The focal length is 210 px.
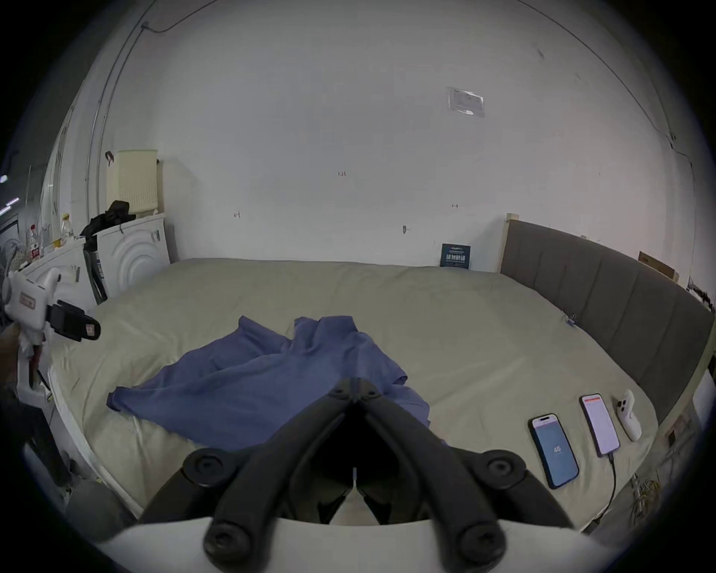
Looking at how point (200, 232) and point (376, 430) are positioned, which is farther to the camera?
point (200, 232)

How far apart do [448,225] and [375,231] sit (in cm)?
40.5

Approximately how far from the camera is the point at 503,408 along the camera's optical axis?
283mm

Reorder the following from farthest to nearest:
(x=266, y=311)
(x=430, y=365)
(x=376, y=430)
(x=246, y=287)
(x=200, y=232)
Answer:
(x=200, y=232) → (x=246, y=287) → (x=266, y=311) → (x=430, y=365) → (x=376, y=430)

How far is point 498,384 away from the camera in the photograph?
0.34 meters

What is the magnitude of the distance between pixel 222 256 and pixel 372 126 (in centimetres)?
118.4

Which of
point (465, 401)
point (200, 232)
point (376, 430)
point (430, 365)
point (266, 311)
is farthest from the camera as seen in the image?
point (200, 232)

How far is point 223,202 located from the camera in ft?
3.48

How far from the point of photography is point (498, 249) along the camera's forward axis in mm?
1074

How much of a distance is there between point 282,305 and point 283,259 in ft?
2.09

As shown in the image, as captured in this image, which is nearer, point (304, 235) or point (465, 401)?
point (465, 401)

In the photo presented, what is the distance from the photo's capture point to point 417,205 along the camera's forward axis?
1.03m

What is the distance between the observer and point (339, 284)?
2.602ft

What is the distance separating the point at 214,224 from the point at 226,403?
1.25 meters

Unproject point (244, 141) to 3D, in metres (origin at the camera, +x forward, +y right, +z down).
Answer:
(0.921, -0.654, -0.840)

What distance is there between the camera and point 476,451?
8.75 inches

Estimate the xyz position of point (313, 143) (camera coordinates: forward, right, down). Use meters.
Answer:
(0.932, -0.236, -0.753)

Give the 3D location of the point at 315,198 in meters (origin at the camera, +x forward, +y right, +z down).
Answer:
(1.046, -0.224, -0.467)

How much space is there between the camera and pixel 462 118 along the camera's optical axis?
817 millimetres

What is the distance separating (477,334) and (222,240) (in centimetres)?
141.5

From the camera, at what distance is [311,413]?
0.243 feet

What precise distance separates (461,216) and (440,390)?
3.243 ft

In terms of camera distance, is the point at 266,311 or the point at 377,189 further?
the point at 377,189
